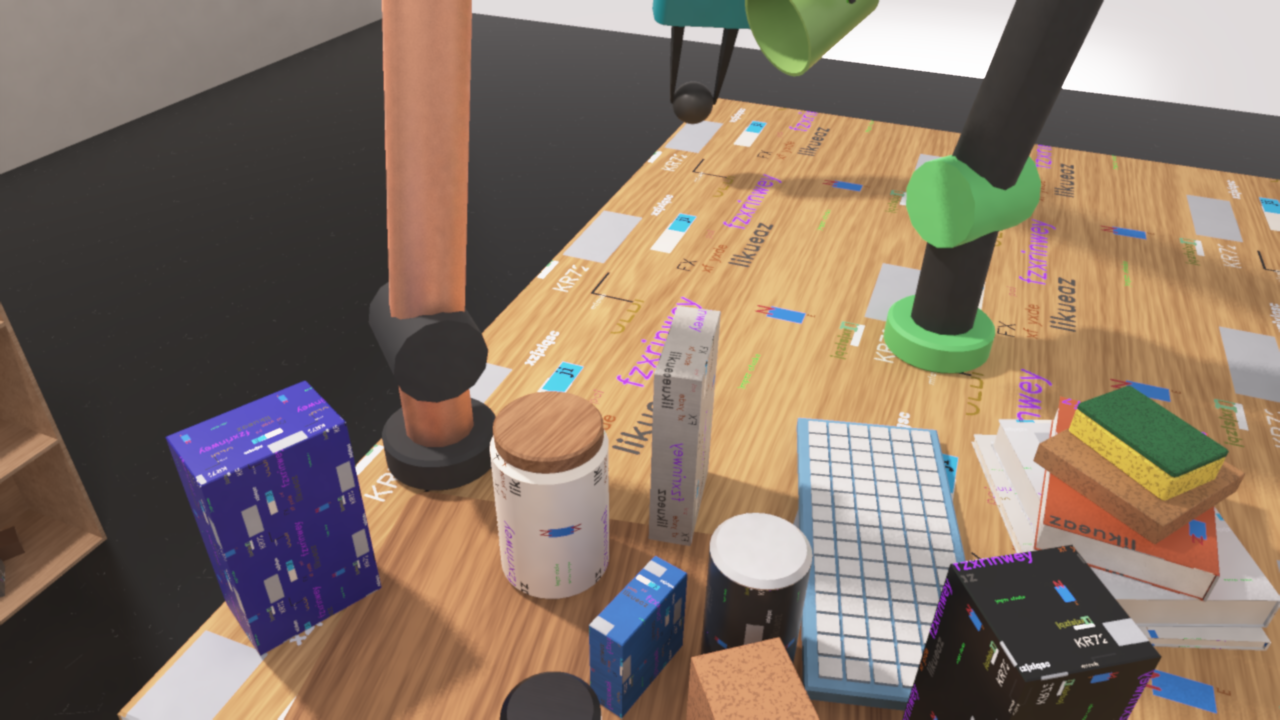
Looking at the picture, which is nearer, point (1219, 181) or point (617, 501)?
point (617, 501)

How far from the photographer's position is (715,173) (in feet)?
4.50

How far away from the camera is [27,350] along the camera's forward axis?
2550mm

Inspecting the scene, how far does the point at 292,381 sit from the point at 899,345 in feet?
6.27

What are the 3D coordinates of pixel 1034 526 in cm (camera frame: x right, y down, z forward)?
(32.8, 13.9, 76.4)

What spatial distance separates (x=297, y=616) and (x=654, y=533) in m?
0.28

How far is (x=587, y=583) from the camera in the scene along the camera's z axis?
2.311 ft

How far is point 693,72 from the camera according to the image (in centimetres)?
462.1

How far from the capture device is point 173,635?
5.841 feet

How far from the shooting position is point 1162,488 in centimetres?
67.7

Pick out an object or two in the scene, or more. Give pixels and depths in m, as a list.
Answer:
- jar [551,493]: 0.637 m
- box [637,635]: 0.593 m

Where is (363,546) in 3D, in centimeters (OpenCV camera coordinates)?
(-20.5, 13.8, 67.9)

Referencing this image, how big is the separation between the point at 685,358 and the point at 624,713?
0.25 m

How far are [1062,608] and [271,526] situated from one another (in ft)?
1.58

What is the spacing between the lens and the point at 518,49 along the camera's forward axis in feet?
16.02

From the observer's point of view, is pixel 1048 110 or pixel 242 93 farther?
pixel 242 93

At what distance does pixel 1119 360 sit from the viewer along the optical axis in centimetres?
98.8

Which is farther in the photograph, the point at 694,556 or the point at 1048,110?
the point at 1048,110
